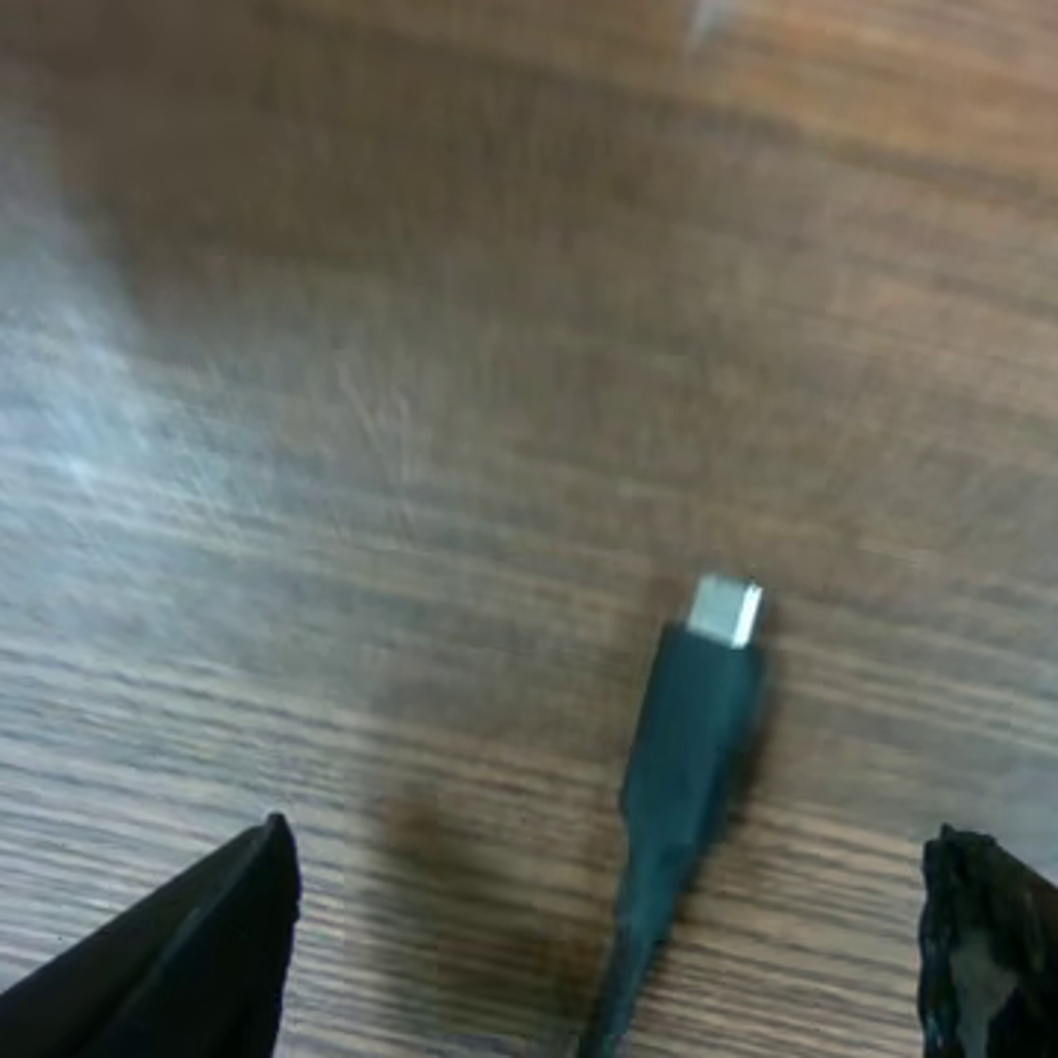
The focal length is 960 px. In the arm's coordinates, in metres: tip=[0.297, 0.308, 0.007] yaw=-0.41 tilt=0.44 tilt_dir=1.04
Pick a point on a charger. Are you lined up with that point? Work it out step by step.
Charger: pixel (686, 771)
Spot straight below the gripper: (607, 828)
Offset right in the image ≈ 0.009 m
Offset up in the image ≈ 0.007 m
Image right, in the arm's axes = (cos(yaw), sin(yaw)) = (cos(-0.41), sin(-0.41)) = (0.917, -0.399)
Image up, in the arm's axes = (-sin(yaw), cos(yaw)) = (0.399, 0.917)
Move = offset right × image right + offset up × image up = 0.009 × (0.917, -0.399) + 0.007 × (0.399, 0.917) = (0.011, 0.003) m
New position = tip + move = (0.297, 0.308) + (0.011, 0.003) = (0.308, 0.311) m
Distance to move = √(0.011² + 0.003²) = 0.011 m
Lined up (within 0.02 m)? 0.011 < 0.02, so yes
